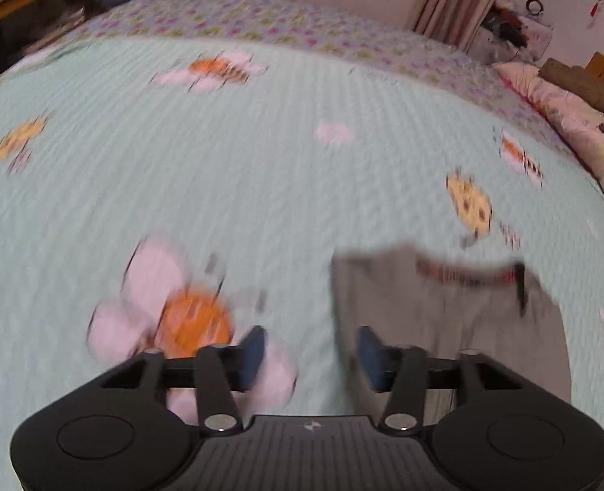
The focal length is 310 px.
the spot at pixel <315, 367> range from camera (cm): 18.3
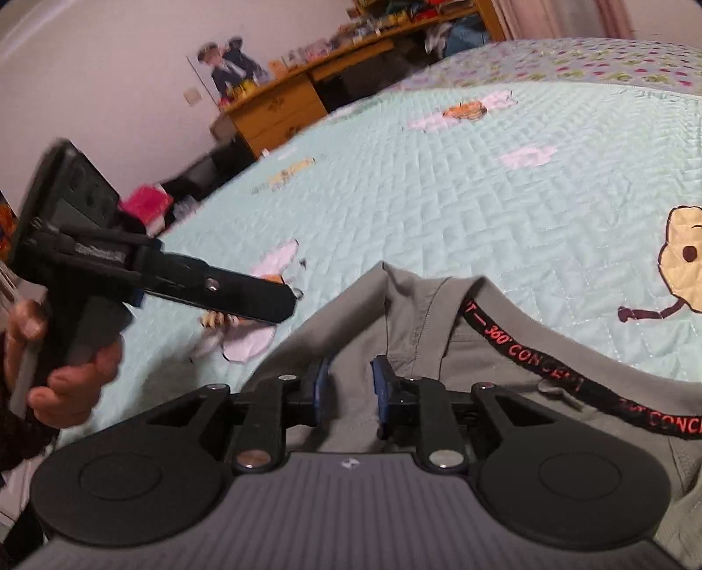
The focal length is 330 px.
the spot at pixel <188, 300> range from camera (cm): 12.8
